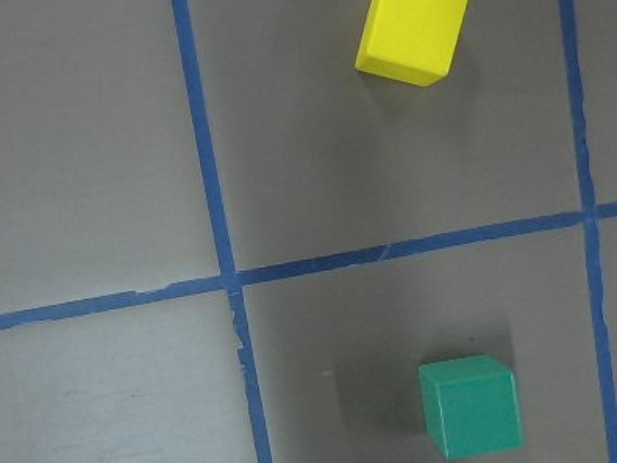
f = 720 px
Looking at this photo, is the point at x=453, y=0 farther from the camera than the point at x=522, y=377?
A) No B) Yes
A) No
Tell me the distance from the viewpoint to the point at x=53, y=429.
A) 0.275 m B) 0.467 m
B) 0.467 m
What's the camera depth reading for the point at x=411, y=399?
A) 0.889 m B) 0.488 m
B) 0.488 m
Distance of the point at x=516, y=285 from the lens?
A) 0.278 m B) 0.157 m C) 0.490 m
C) 0.490 m
From the point at x=411, y=399, how far is the point at x=500, y=388?
A) 0.069 m B) 0.127 m
A) 0.069 m
What's the distance to the point at x=289, y=13 from the camera position?
A) 0.146 m B) 0.467 m C) 0.081 m D) 0.261 m
B) 0.467 m
